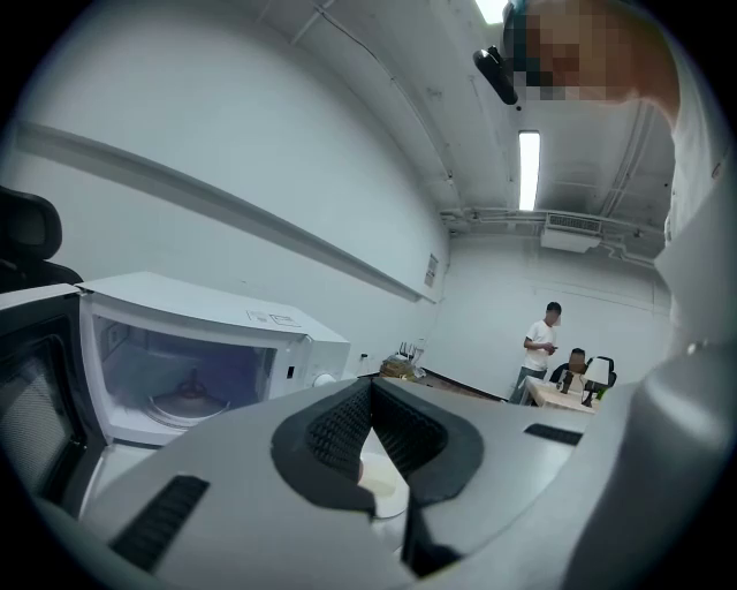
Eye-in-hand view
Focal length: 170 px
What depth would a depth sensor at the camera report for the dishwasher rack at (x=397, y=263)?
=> not found
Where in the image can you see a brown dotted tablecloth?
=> not visible
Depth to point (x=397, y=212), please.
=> 1.98 m
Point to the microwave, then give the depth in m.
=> (x=229, y=327), 0.20 m
